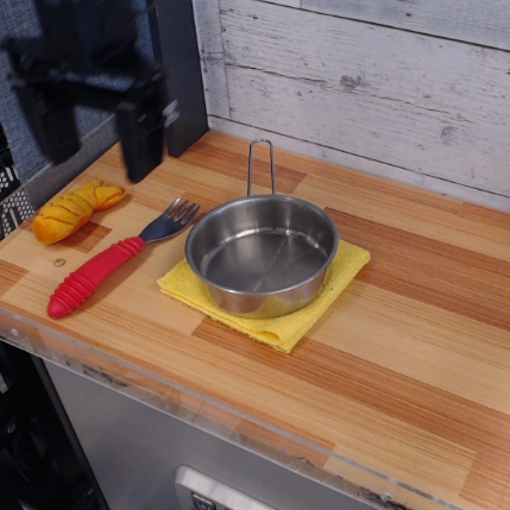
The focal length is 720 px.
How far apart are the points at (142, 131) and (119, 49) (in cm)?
4.7
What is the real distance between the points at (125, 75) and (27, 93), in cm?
6.5
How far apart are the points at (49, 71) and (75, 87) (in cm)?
2.4
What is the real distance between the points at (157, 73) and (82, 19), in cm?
4.2
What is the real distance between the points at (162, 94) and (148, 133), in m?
0.023
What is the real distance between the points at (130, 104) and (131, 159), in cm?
3.3
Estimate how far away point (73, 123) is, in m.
0.425
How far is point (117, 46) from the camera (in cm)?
38.0
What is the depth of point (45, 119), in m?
0.403
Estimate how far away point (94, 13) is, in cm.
35.7
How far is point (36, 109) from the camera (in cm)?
39.5
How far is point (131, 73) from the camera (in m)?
0.362
